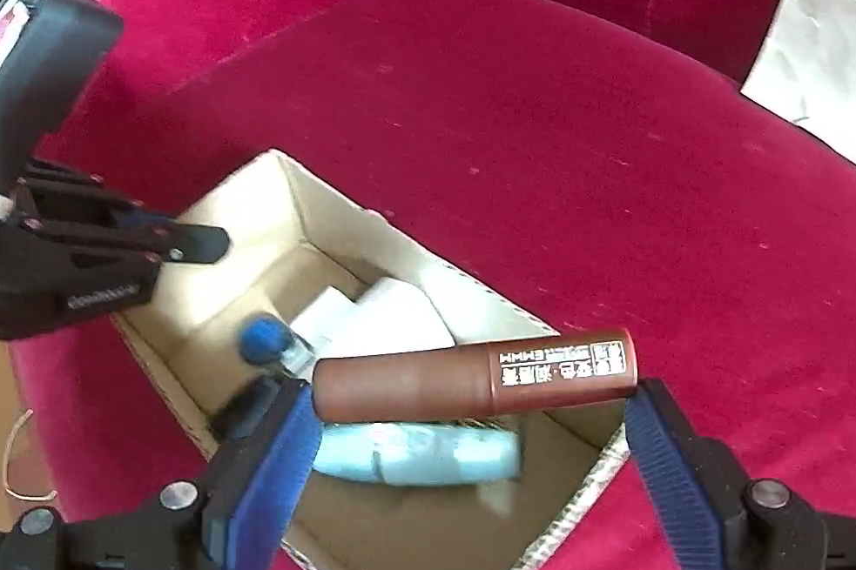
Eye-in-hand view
### Would the sofa seat at (x=575, y=163) need a longer hook than the brown tube at (x=488, y=378) to pull it in to the camera?
Yes.

### In OpenGL-style texture coordinates with v = 0 at the bottom of the image, which has the smaller v, the brown tube at (x=488, y=378) or the sofa seat at (x=575, y=163)?
The brown tube.

